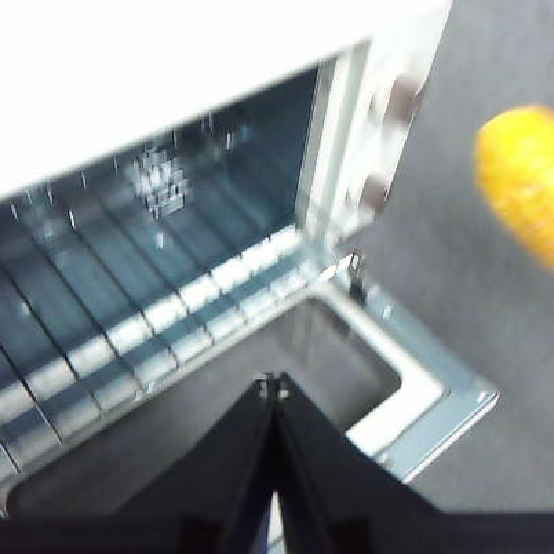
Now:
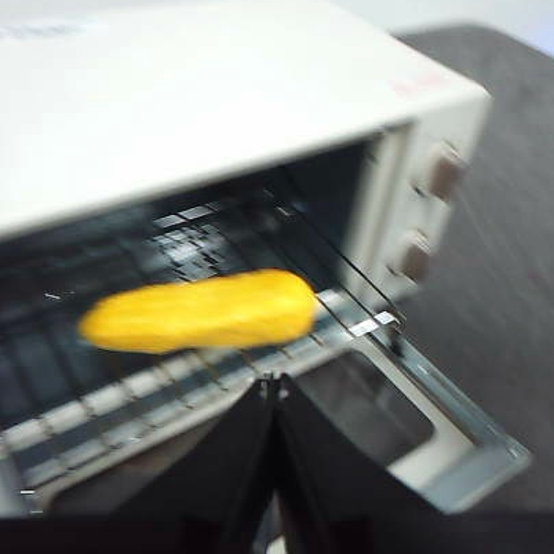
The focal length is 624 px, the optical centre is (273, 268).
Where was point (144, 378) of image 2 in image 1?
[88, 352]
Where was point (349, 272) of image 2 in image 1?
[305, 208]
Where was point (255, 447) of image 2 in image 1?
on the gripper
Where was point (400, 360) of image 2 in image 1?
[361, 302]
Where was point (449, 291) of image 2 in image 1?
[411, 209]
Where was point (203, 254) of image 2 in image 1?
[140, 196]
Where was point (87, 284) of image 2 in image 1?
[15, 242]
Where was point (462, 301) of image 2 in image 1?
[424, 219]
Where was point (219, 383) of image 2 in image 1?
[172, 352]
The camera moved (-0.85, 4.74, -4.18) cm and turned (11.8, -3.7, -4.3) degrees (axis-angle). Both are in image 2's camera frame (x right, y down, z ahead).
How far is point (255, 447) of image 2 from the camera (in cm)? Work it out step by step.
In image 1: it moves with the camera, so can't triangulate
Estimated depth ≈ 9.7 cm
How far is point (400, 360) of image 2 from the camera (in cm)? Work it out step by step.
In image 1: (361, 302)
Lens distortion: small
Without the rotation = (361, 302) rotated by (-11.8, 3.7, 4.3) degrees = (399, 444)
Shift in y = 444 - 360 = 84 px
Pixels from centre = 444 - 268 = 176 px
Depth = (focal length * move down - pixels from centre * move ahead) / shift = (624 * 4.74 - 176 * (-4.18)) / 84 = (2957.76 - (-735.68)) / 84 = 3693.44 / 84 = 44.0 cm
